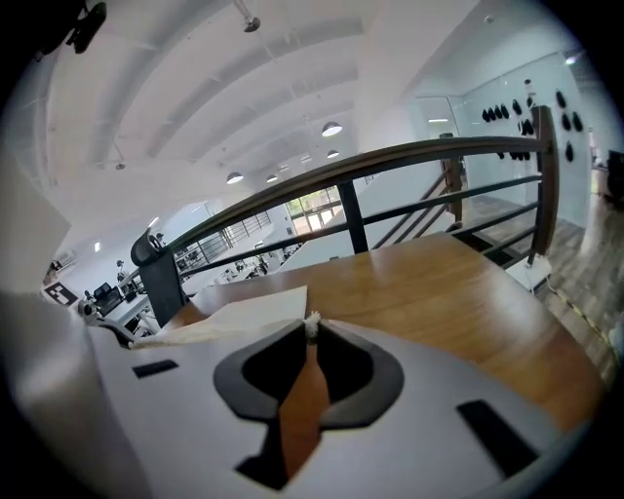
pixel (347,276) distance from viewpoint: 34.7 cm
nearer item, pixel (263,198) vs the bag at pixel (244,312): The bag at pixel (244,312)
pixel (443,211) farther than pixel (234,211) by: 114.6 cm
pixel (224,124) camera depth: 287.6 cm
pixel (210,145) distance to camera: 333.4 cm
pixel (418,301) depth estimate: 20.7 cm
